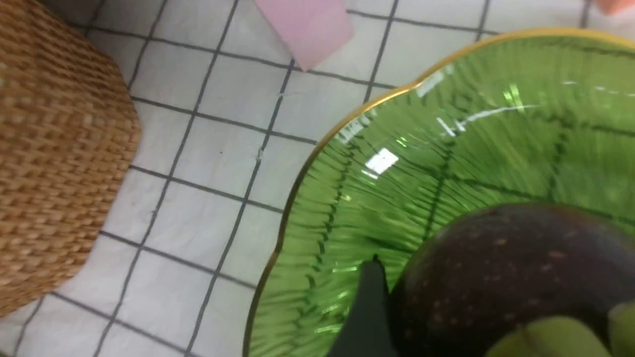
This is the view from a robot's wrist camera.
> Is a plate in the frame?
yes
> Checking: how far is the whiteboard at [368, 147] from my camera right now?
This image doesn't seem to have a whiteboard in it.
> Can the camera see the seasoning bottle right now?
no
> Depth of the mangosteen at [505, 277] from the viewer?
3.5 inches
